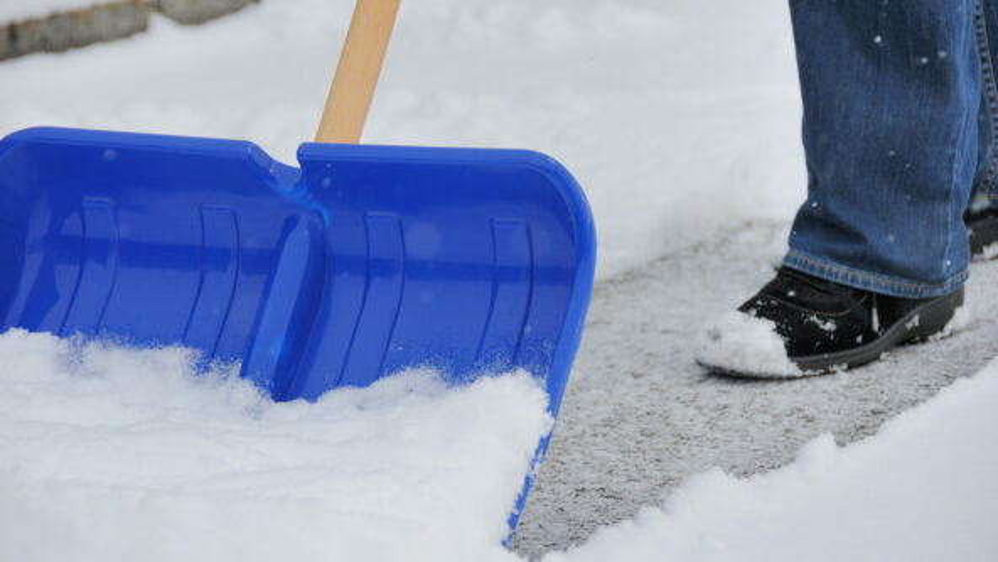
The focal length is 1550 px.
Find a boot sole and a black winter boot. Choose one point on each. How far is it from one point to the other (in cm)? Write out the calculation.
Boot sole: at (877, 348), depth ≈ 154.3 cm
Black winter boot: at (816, 328), depth ≈ 152.6 cm
Offset in the image plane ≈ 6.7 cm
Depth offset = 154.3 − 152.6 = 1.7 cm
Straight-line distance = √(offset in the image plane² + depth offset²) = √(6.7² + 1.7²) = 6.9 cm
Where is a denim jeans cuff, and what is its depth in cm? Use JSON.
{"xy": [872, 277], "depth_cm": 155.2}
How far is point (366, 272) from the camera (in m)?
1.36
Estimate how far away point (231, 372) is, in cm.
133.8
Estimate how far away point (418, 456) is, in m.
1.17
